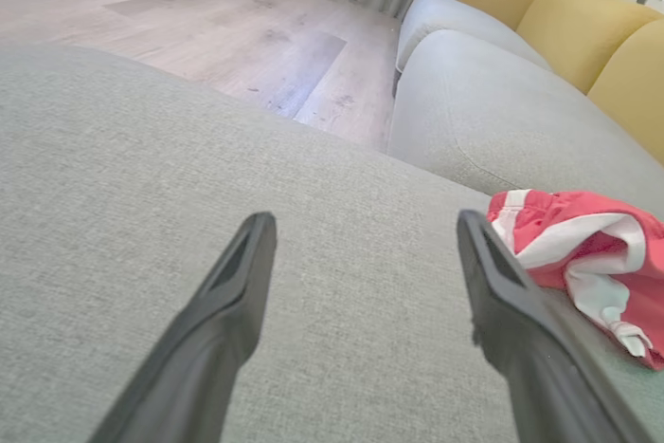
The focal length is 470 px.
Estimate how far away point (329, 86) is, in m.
1.645
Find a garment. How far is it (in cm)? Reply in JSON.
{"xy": [592, 246], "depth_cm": 28.3}
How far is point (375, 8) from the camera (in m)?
3.437
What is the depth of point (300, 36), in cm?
204.7
